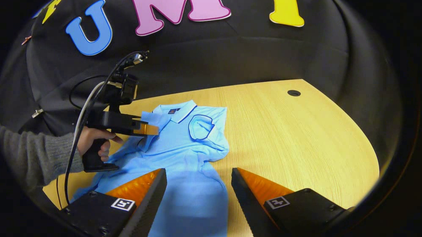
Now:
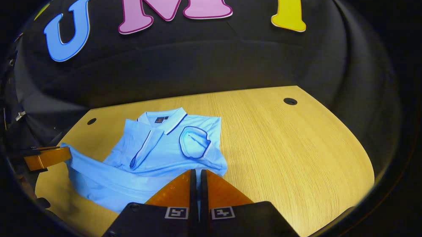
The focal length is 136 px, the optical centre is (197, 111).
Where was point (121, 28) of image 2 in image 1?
[138, 31]
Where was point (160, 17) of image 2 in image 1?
[169, 21]
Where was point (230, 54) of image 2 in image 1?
[234, 51]
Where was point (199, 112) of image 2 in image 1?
[208, 104]
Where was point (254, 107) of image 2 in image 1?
[257, 99]
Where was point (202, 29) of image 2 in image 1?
[206, 29]
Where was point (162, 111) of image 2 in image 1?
[175, 104]
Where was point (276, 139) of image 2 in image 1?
[274, 125]
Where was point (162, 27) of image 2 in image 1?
[171, 29]
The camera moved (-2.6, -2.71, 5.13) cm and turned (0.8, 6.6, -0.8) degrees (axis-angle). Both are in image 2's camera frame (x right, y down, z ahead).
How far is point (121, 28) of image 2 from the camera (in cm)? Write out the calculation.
Match in image 1: (138, 31)
Lens distortion: too large to triangulate
Depth by eye ≈ 30.9 cm
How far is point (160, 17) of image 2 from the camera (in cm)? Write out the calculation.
Match in image 1: (169, 21)
Lens distortion: too large to triangulate
Depth by eye ≈ 30.7 cm
